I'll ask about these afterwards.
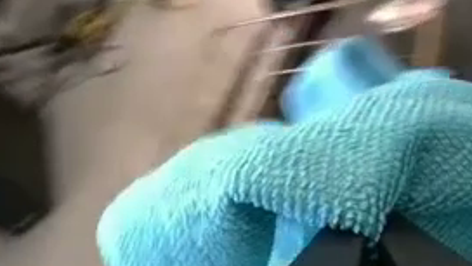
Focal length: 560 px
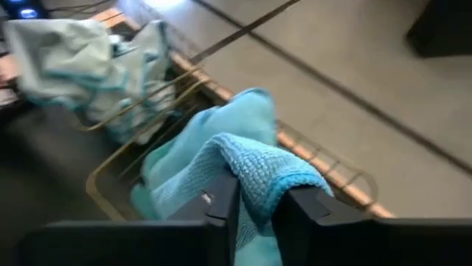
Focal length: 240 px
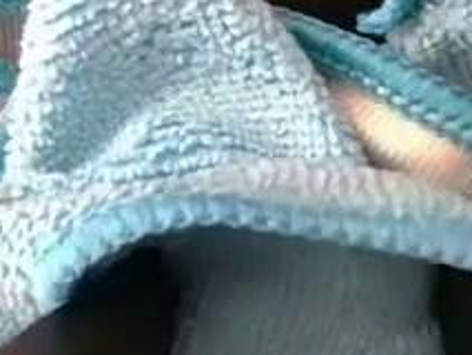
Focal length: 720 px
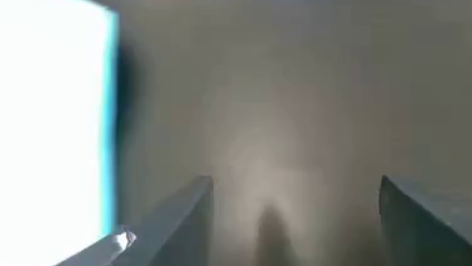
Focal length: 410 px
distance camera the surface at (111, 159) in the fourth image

0.18 m

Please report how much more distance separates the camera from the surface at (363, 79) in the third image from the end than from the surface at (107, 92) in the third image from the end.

1.38 m

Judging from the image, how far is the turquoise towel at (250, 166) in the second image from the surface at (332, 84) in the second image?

1.81 m

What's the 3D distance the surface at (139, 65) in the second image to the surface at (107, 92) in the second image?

0.07 m

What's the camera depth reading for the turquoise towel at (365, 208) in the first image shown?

0.09 m

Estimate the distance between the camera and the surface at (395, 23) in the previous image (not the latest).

0.09 m

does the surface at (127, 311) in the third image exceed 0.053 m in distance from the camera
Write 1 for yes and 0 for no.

1

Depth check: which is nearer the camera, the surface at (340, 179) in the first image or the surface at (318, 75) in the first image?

the surface at (340, 179) in the first image

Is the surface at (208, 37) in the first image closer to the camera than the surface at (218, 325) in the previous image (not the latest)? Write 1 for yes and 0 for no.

0

